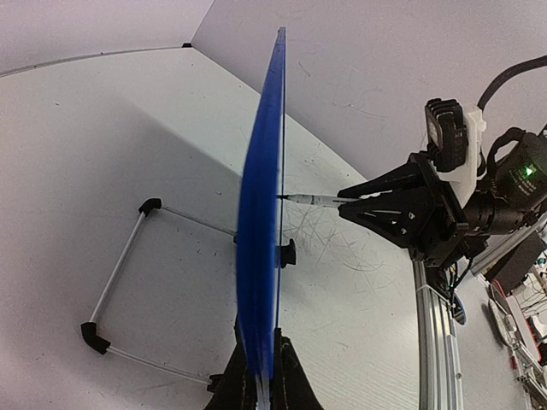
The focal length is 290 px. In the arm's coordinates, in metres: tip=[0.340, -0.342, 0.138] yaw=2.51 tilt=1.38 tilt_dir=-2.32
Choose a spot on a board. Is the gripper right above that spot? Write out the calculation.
Board: at (259, 239)
Spot straight below the gripper: (170, 399)
Offset right in the picture ≈ -0.033 m (measured parallel to the ground, though from here the point appears right of the landing spot)
Offset up in the picture ≈ -0.006 m (measured parallel to the ground, though from here the point appears above the landing spot)
Picture right, in the arm's axes = (cos(yaw), sin(yaw)) = (cos(2.51), sin(2.51)) = (-0.807, 0.590)
Picture up, in the arm's axes = (-sin(yaw), cos(yaw)) = (-0.590, -0.807)
Move = offset right × picture right + offset up × picture up = -0.033 × (-0.807, 0.590) + (-0.006) × (-0.590, -0.807) = (0.030, -0.015) m
Target = tip + move = (0.340, -0.342) + (0.030, -0.015) = (0.370, -0.357) m
Distance to move = √(0.030² + (-0.015)²) = 0.034 m
Lined up (within 0.02 m)? 0.034 ≥ 0.02, so no
